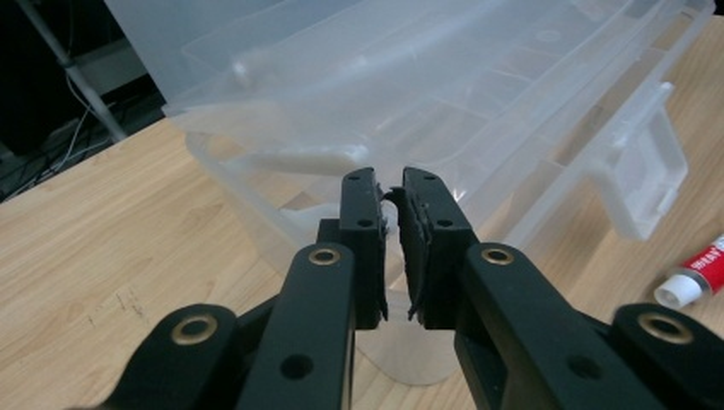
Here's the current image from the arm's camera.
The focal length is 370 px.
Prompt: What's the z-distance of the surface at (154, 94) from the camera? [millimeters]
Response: I'd estimate 1849 mm.

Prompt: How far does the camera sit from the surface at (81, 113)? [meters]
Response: The surface at (81, 113) sits about 1.659 m away.

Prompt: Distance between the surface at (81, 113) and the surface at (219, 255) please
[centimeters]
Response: It's about 186.3 cm.

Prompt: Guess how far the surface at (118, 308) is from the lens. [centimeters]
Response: Estimated at 25.4 cm.

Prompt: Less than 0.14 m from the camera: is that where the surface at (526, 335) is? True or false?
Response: true

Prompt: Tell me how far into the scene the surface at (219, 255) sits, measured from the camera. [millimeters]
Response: That's 276 mm.

